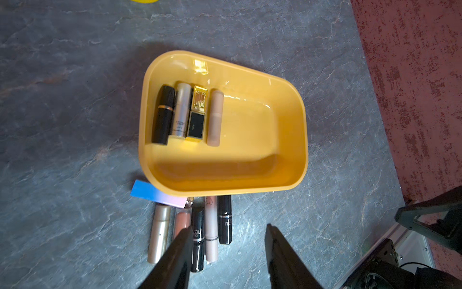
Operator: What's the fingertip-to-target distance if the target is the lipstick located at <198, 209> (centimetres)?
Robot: About 15.2 centimetres.
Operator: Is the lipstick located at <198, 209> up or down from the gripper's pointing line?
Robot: Down.
